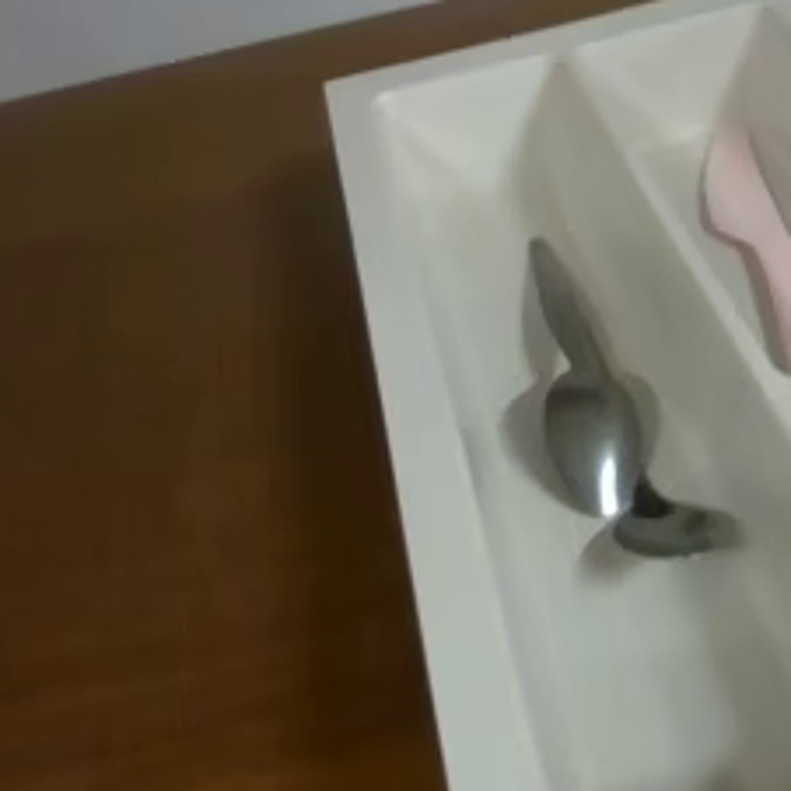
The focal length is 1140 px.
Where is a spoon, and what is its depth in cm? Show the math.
Pixel: (596, 435)
Opposite edges: (548, 447), (630, 393)
Size in pixels = √((630 − 548)² + (447 − 393)²) = 98 px
True size ≈ 2.9 cm
Depth = focal length × true size ÷ size in pixels = 1140 × 2.9 ÷ 98 = 33.7 cm
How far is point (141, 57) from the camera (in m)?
0.62
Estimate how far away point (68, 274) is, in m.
0.47
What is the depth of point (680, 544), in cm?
28.5
